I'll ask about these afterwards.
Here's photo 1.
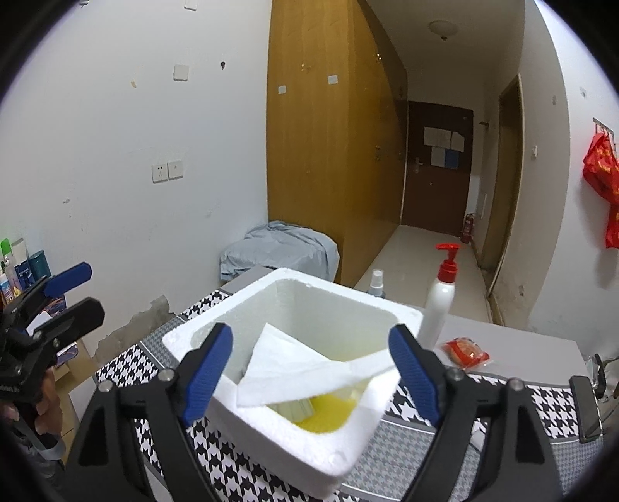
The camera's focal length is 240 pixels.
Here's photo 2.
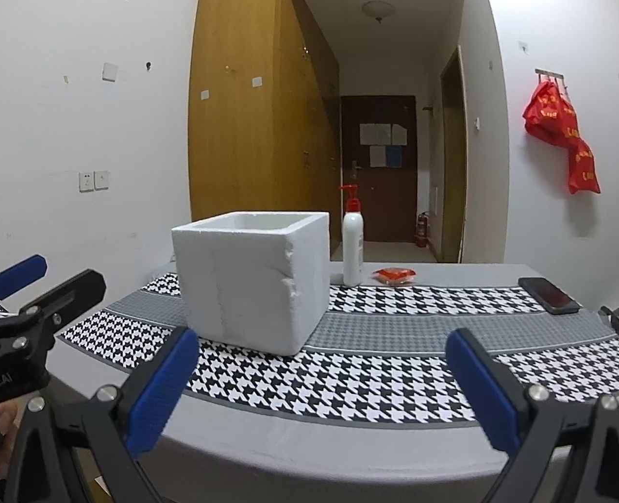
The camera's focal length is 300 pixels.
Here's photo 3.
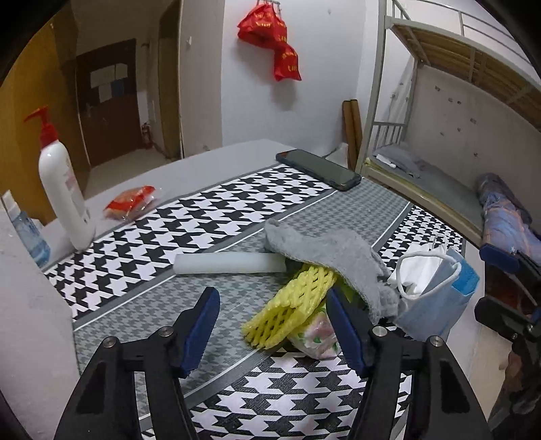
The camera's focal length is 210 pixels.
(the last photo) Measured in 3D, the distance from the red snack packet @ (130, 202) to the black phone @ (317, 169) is 308 mm.
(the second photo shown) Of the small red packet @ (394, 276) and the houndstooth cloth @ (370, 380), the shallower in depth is the houndstooth cloth.
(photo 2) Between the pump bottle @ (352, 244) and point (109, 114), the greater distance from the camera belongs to point (109, 114).
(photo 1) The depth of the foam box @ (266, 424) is 112 mm.
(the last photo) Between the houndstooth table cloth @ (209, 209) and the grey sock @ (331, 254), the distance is 182 mm.
